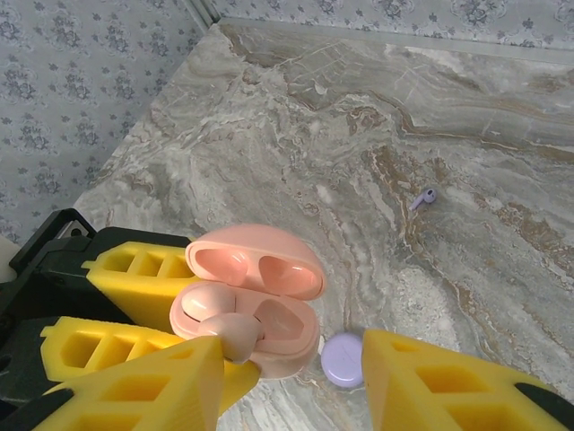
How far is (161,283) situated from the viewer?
0.410 ft

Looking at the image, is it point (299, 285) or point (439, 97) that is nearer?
point (299, 285)

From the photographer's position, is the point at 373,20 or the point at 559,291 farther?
the point at 373,20

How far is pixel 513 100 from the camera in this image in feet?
1.311

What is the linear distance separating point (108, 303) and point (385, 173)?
0.354 m

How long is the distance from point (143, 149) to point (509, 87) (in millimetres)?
565

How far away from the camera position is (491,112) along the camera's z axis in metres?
0.404

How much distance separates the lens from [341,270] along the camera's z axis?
15.43 inches

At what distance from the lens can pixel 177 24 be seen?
2.377 ft

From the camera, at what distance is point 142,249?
135 mm

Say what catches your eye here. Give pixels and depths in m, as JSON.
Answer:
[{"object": "tiny lilac earbud", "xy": [422, 197], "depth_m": 0.386}, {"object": "charging case", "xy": [269, 329], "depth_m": 0.110}]

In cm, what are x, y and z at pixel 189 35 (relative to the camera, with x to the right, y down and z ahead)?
(-21.4, -39.1, 75.5)

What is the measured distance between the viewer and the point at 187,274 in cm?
13.3

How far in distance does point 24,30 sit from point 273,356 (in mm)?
678

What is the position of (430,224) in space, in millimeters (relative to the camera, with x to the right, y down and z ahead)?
(153, 10, 376)

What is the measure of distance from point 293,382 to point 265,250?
30.0 cm

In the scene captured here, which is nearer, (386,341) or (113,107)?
(386,341)

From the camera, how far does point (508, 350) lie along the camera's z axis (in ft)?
0.995
